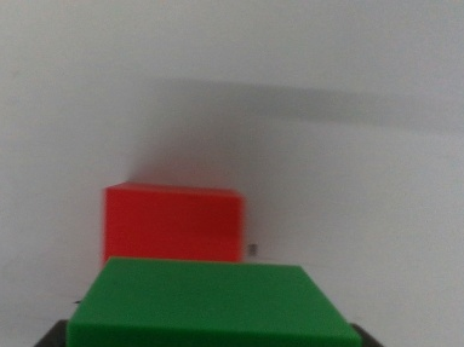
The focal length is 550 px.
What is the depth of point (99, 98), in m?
0.241
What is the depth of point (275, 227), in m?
0.246
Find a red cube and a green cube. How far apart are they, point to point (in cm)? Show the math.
Red cube: pixel (175, 224), depth ≈ 19.0 cm
Green cube: pixel (207, 345), depth ≈ 9.7 cm
Offset in the image plane ≈ 2.1 cm
Depth offset = 19.0 - 9.7 = 9.3 cm
Straight-line distance = sqrt(offset in the image plane^2 + depth offset^2) = sqrt(2.1^2 + 9.3^2) = 9.5 cm
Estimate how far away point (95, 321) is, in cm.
9.8
